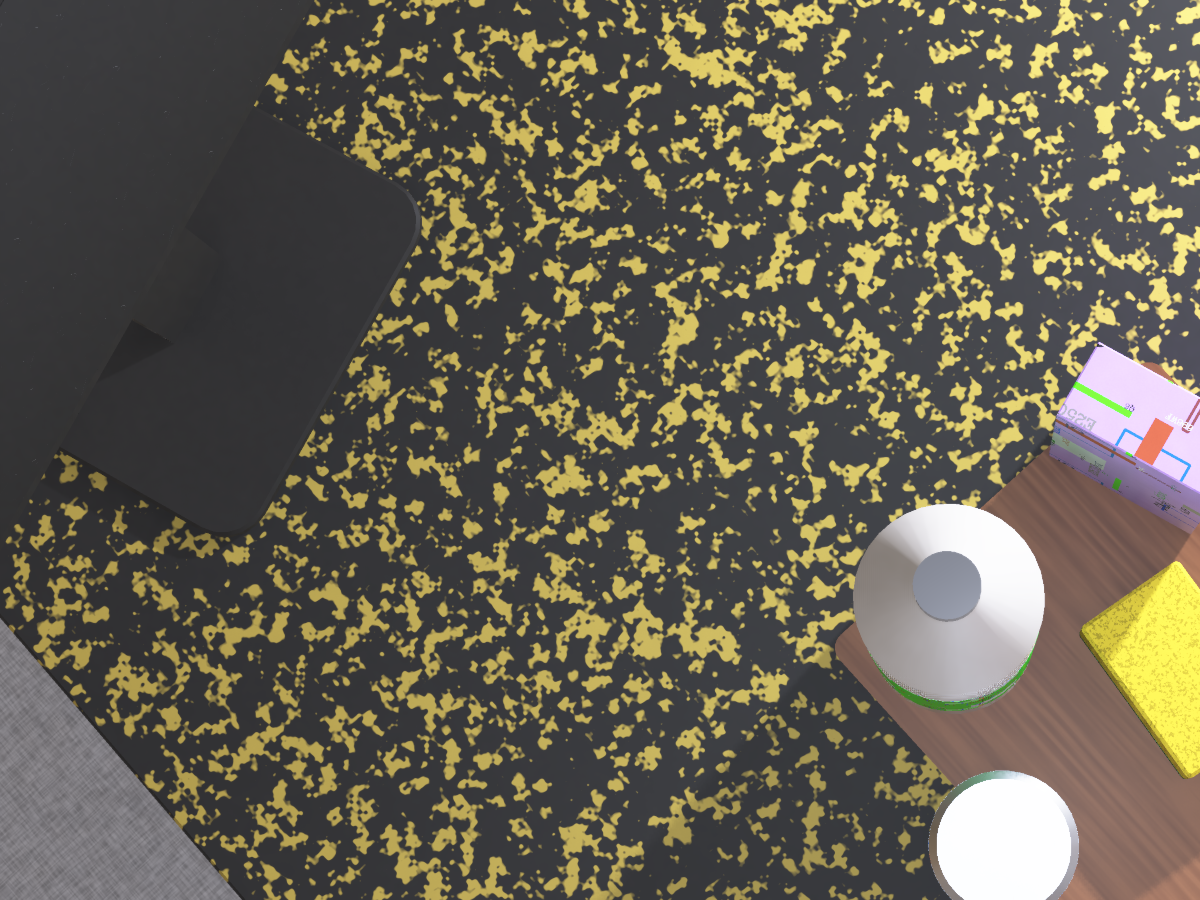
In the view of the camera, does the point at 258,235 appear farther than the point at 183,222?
Yes

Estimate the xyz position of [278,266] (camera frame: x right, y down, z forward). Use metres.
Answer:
(-0.178, -0.101, 1.742)

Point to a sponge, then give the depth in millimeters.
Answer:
[1156, 660], 1630 millimeters

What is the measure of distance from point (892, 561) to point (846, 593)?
26.4 cm

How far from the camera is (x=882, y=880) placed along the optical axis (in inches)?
65.86

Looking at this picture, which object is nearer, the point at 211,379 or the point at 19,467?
the point at 19,467

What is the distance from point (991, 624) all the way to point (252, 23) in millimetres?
478

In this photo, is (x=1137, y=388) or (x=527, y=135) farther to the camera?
(x=527, y=135)

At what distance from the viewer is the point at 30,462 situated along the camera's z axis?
159.2 centimetres

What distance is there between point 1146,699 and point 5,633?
1.225 metres

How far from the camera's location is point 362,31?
1.764 metres

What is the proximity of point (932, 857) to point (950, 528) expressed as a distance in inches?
8.38

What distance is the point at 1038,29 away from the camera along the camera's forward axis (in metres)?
1.719

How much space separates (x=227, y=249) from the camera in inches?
68.78

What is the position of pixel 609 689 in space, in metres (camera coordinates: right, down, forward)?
(0.005, 0.129, 1.702)

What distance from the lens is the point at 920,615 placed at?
1404mm

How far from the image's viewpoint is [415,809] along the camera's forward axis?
5.599 feet

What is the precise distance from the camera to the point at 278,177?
68.84 inches

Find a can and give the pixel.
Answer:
(1003, 840)
